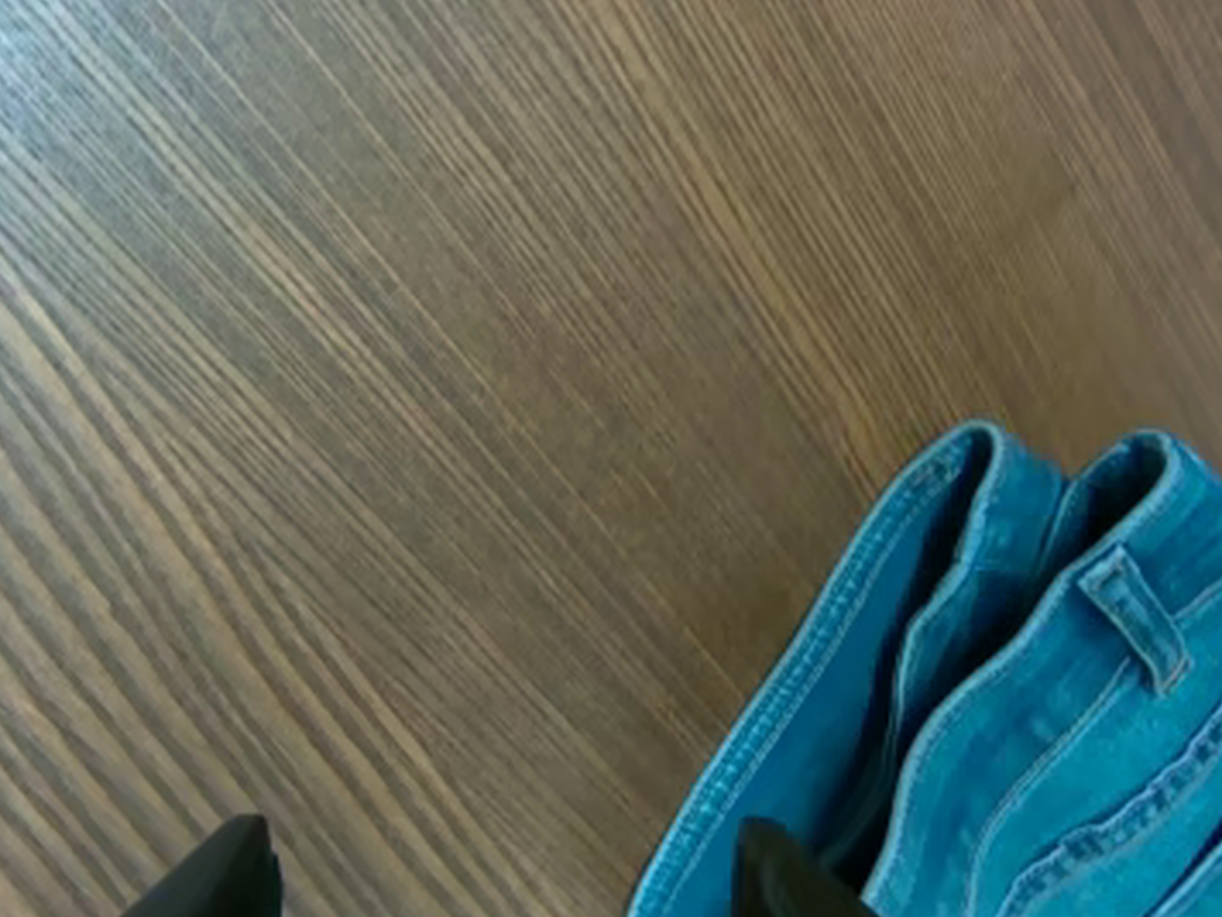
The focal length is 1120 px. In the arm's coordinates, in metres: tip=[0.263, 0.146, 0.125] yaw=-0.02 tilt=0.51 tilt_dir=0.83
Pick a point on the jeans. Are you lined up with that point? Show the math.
Jeans: at (1079, 736)
Spot straight below the gripper: (268, 590)
Gap right in the image ~ 0.179 m
Gap up in the image ~ -0.037 m
Image right, in the arm's axes = (cos(yaw), sin(yaw)) = (cos(-0.02), sin(-0.02)) = (1.000, -0.020)
Image up, in the arm's axes = (-sin(yaw), cos(yaw)) = (0.020, 1.000)
Move = gap right * image right + gap up * image up = 0.179 * (1.000, -0.020) + (-0.037) * (0.020, 1.000) = (0.178, -0.041) m
Goal = tip + move = (0.263, 0.146) + (0.178, -0.041) = (0.441, 0.105) m
Distance to move = sqrt(0.178**2 + (-0.041)**2) = 0.183 m
Lined up (within 0.02 m)? 0.183 >= 0.02, so no
